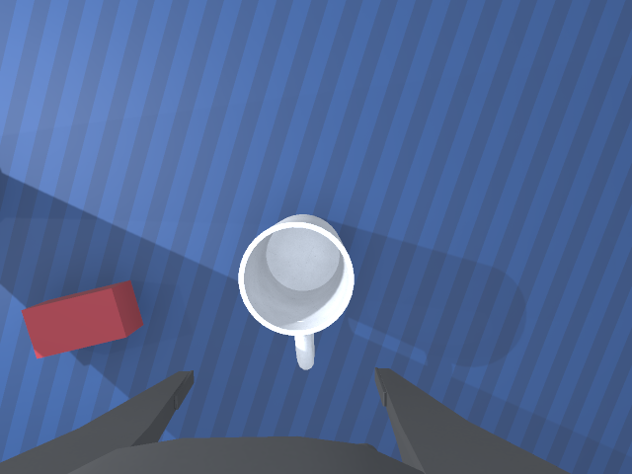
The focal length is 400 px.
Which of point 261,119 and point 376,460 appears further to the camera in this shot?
point 261,119

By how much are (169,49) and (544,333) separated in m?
0.379

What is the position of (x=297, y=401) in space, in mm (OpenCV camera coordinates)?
(-15, 139, 338)

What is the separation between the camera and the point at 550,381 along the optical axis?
0.335m

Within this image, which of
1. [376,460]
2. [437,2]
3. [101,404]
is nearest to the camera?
[376,460]

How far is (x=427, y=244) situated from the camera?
1.064ft

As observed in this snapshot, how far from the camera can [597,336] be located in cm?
33.1

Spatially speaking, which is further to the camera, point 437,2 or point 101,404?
point 101,404

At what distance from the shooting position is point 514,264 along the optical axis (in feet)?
1.068

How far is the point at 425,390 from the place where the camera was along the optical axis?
1.104 feet

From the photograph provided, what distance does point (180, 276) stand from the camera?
32.8cm

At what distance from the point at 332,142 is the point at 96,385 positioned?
0.283 meters

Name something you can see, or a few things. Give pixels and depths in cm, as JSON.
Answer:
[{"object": "mug", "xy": [297, 279], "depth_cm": 32.4}, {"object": "block", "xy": [83, 319], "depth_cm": 30.1}]

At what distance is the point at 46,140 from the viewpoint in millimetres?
318

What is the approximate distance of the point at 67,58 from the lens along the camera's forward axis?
31.2 cm

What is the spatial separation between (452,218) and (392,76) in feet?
0.401

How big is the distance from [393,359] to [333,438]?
8.6 cm

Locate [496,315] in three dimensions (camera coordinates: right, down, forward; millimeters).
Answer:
(149, 65, 330)
